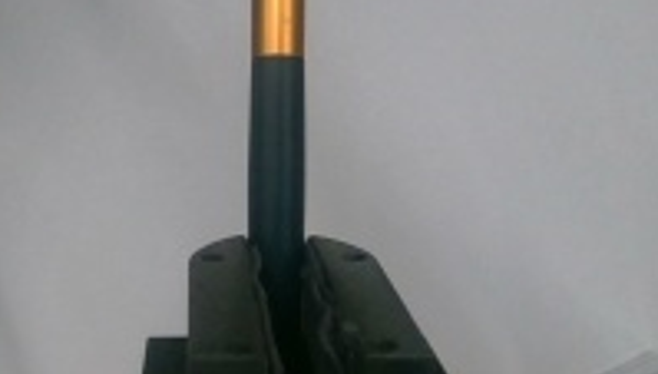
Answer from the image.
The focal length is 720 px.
Q: More than 41 millimetres between the camera and point (391, 349)? (yes/no)
A: yes
Q: How far from the camera would you say point (312, 230) is? A rough figure will do.
A: about 243 millimetres
Q: Is the camera more than 130 millimetres away from point (1, 100)? (yes/no)
A: yes
Q: What's the distance from my viewpoint to point (276, 110)? A rough figure will do.
A: about 95 millimetres
Q: is point (223, 359) closer than 38 millimetres to the camera
(yes/no)
A: no
Q: In this image, is point (537, 236) over 110 millimetres away from the camera? (yes/no)
A: yes
Q: From point (391, 349), how far is point (223, 359)? A rough figure will do.
A: about 17 millimetres
Q: In this photo, does point (166, 97) lie less than 110 millimetres from the point the shot was taken from? (yes/no)
A: no
